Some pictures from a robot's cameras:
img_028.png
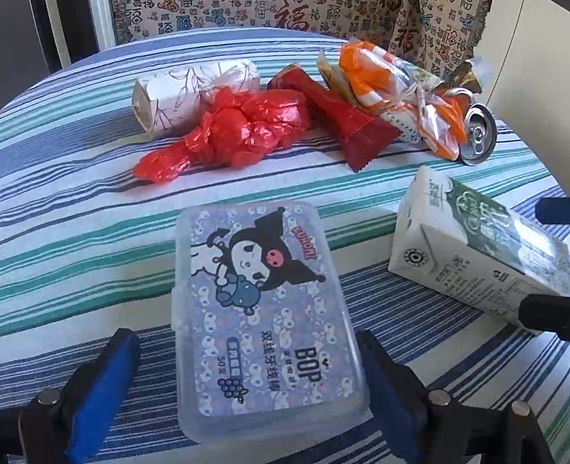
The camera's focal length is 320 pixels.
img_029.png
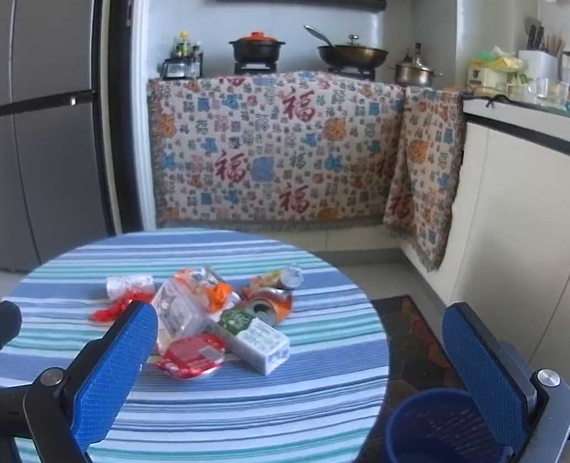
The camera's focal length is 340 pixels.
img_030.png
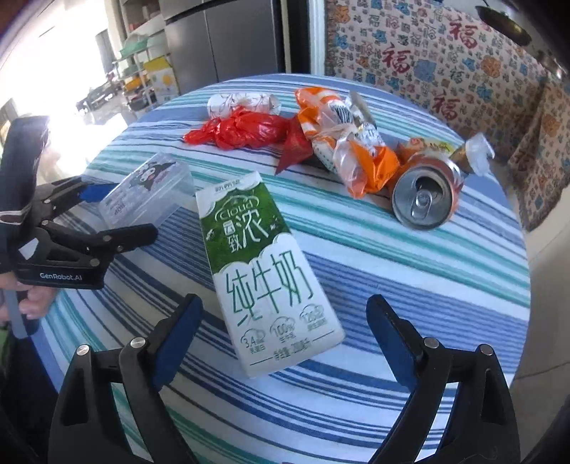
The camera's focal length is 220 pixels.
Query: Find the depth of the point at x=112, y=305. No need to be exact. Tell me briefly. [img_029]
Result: About 496 mm.
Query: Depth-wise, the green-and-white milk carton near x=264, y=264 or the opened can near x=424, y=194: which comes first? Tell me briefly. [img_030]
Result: The green-and-white milk carton sits closer.
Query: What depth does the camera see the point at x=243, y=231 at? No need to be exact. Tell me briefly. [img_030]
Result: Looks like 119 mm.
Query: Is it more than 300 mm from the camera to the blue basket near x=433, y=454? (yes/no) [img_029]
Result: yes
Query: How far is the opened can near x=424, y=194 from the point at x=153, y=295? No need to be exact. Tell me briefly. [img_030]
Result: I get 216 mm.
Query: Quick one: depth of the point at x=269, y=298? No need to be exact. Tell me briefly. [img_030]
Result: It's roughly 99 mm from the lens.
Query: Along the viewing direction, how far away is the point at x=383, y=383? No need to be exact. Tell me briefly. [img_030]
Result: The camera is 100 mm from the point at x=383, y=383.
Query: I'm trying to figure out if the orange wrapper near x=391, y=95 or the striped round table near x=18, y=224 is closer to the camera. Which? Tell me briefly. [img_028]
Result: The striped round table, I think.
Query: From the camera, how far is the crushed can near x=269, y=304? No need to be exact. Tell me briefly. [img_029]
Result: Close to 477 mm.
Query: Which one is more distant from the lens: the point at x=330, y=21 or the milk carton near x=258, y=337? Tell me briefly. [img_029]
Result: The point at x=330, y=21 is further away.
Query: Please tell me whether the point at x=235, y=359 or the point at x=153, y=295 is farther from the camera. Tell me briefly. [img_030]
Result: The point at x=153, y=295.
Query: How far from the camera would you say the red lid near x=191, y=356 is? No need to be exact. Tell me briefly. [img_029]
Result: 372 mm, roughly.
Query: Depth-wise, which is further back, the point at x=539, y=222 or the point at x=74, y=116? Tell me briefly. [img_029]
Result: I think the point at x=74, y=116.
